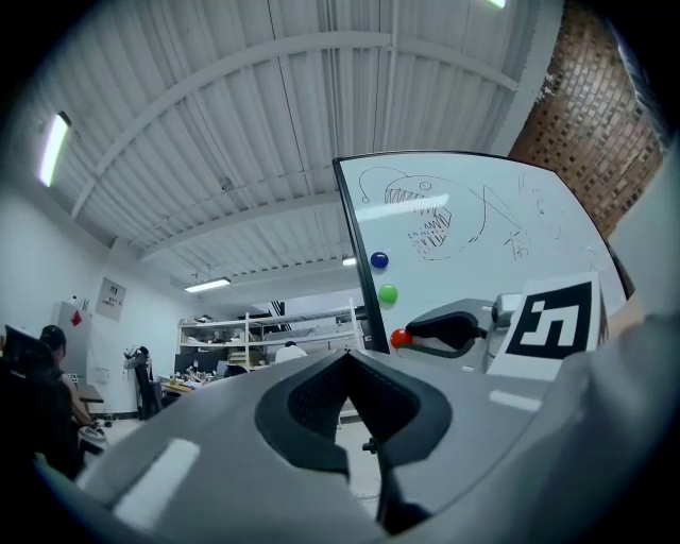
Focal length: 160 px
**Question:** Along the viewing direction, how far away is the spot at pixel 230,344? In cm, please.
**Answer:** 232.8 centimeters

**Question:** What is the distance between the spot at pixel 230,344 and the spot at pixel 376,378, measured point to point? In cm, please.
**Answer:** 324.5 centimeters

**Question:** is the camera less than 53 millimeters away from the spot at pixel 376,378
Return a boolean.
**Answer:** false

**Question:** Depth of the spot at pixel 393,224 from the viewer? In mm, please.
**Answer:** 295 millimeters

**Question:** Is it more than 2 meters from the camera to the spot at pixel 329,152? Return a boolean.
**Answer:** false

